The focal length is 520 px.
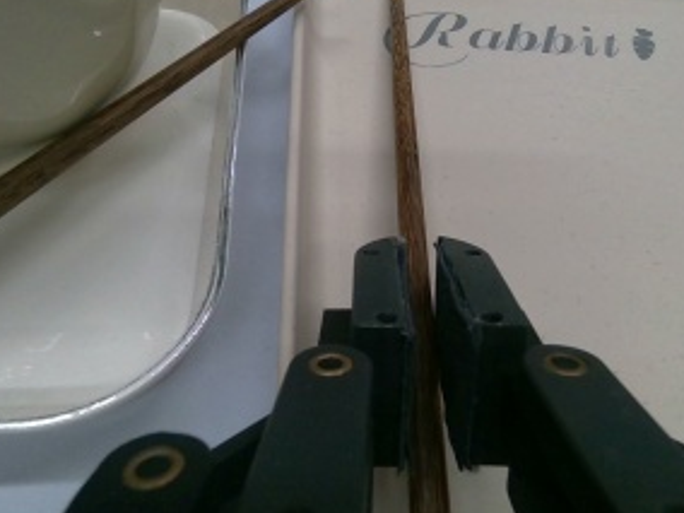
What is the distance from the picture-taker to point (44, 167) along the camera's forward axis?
0.357 feet

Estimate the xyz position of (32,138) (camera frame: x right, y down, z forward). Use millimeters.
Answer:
(-64, -24, 110)

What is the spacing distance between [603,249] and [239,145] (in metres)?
0.10

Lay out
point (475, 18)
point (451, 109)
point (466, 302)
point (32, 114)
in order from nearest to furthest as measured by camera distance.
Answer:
point (466, 302), point (32, 114), point (451, 109), point (475, 18)

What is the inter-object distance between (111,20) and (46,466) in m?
0.09

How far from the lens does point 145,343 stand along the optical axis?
11.1 cm

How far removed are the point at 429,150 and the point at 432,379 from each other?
0.08 m

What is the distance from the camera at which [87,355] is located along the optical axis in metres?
0.11

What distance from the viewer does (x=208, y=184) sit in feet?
0.45

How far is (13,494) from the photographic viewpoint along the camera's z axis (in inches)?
3.76

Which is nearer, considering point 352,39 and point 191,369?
point 191,369

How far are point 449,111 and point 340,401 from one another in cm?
11.7

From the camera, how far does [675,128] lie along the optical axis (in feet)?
0.53

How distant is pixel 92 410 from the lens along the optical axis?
100mm

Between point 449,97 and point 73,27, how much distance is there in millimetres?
105

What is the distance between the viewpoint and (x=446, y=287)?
8.8 cm

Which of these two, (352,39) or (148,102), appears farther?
(352,39)

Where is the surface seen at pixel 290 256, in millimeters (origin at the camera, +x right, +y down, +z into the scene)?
(-12, 0, 120)

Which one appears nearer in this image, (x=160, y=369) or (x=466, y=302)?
(x=466, y=302)

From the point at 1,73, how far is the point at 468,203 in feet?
0.34

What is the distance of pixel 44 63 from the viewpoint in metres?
0.10

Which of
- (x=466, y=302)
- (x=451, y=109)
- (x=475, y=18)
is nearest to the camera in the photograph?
(x=466, y=302)

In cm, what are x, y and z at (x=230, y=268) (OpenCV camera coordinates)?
(-2.6, 0.3, 12.3)
